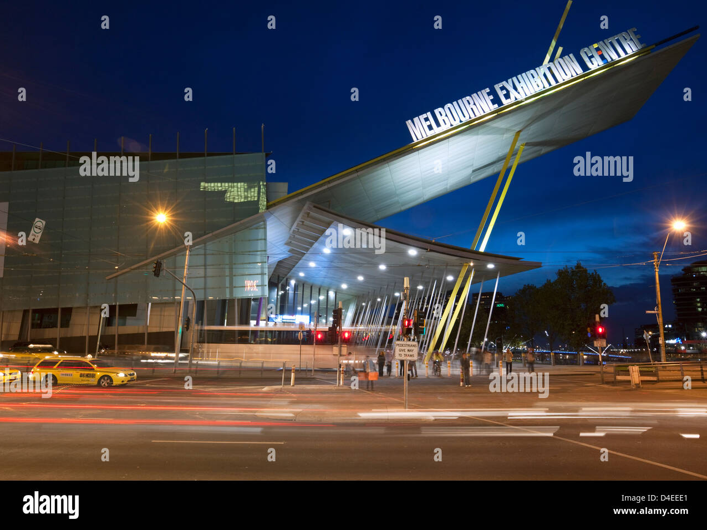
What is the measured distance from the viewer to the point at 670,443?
31.9 ft

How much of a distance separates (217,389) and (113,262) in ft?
114

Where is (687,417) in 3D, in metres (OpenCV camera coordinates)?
(10.06, 4.59, 13.77)

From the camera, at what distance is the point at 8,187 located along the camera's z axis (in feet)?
176

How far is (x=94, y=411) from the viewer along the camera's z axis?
47.5ft

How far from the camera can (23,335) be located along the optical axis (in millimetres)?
51474

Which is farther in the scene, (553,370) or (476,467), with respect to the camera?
(553,370)

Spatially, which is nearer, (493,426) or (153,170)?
(493,426)

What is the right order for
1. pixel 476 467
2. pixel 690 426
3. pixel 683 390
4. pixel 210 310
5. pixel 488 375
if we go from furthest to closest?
pixel 210 310, pixel 488 375, pixel 683 390, pixel 690 426, pixel 476 467

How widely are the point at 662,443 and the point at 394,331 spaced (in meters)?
52.5

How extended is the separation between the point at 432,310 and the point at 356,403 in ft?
135

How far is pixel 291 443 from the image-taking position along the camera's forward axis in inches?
380

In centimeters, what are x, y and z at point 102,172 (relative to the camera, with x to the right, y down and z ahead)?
(-2954, -1092, 5407)

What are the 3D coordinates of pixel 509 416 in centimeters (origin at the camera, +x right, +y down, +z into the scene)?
(484, 469, 1421)

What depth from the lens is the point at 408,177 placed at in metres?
45.7

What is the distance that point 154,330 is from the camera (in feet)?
166

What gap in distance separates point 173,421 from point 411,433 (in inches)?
254

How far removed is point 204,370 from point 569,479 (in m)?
30.6

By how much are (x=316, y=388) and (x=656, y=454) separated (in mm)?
17200

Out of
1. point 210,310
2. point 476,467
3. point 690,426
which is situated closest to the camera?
point 476,467

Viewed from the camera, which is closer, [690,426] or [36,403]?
[690,426]

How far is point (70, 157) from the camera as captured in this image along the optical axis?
56.1 metres

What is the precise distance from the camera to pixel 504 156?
49.6 m
